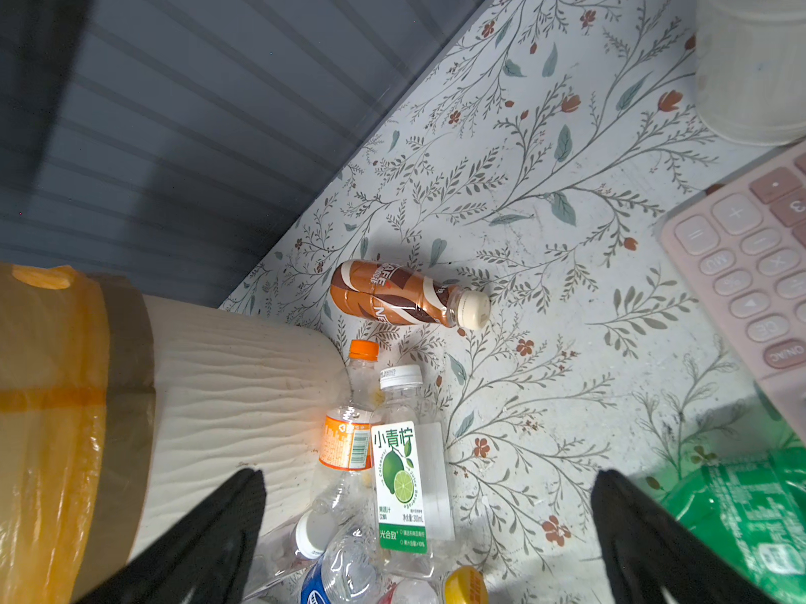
(1) If a robot misplaced the brown bottle at pixel [384, 292] onto the calculator at pixel [800, 252]'s location, which direction in the image fixes it, right or left?
Solution: left
(2) Leaving out the nearer of the brown bottle at pixel [384, 292] and the calculator at pixel [800, 252] to the camera, is the calculator at pixel [800, 252] the one left?
Solution: no
(3) Is the brown bottle at pixel [384, 292]'s pixel column index in the image higher than the calculator at pixel [800, 252]'s?
Solution: no
